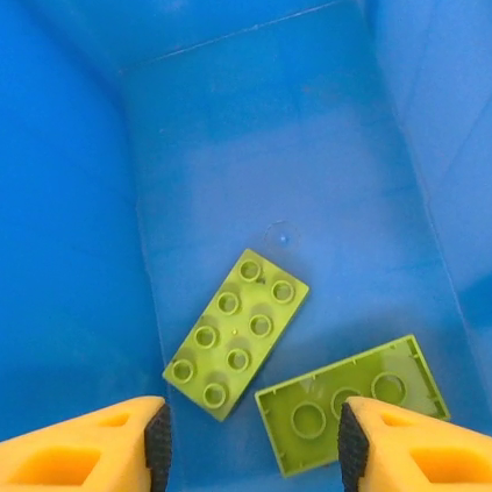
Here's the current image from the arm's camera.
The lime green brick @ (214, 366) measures 3.1 cm across.
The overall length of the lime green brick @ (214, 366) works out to 6.3 cm.
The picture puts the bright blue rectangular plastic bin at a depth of 20.0 cm.
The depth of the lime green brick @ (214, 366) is 18.1 cm.
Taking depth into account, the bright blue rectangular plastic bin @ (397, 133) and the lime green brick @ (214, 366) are 12.7 cm apart.
